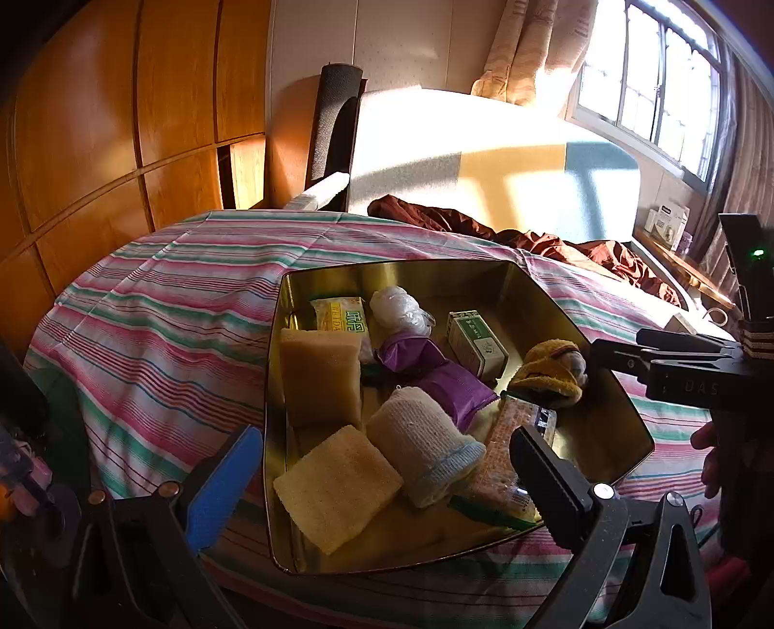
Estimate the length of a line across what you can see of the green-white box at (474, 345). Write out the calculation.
Physical size ≈ 8.0 cm
Edge pixels: (450, 312), (499, 378)
Size in pixels = √((499 - 450)² + (378 - 312)²) = 82 px
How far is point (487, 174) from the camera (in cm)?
86.4
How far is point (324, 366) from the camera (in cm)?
19.2
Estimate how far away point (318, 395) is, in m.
0.201
